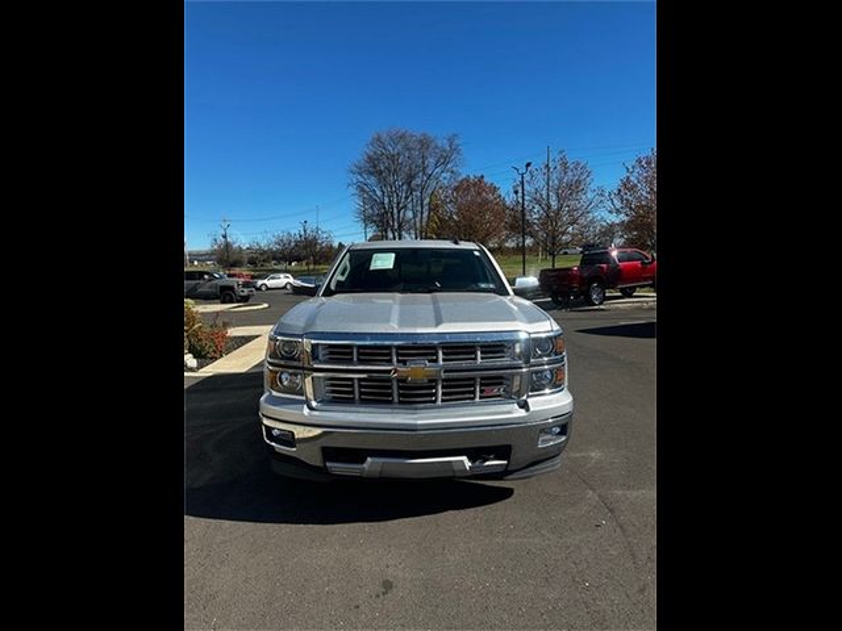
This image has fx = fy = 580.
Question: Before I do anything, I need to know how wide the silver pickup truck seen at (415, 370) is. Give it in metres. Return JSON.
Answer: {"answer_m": 1.95}

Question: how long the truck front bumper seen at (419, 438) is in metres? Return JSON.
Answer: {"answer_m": 1.92}

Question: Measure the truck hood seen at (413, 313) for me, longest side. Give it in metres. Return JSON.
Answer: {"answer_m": 1.89}

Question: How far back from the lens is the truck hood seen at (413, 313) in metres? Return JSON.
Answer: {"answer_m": 4.10}

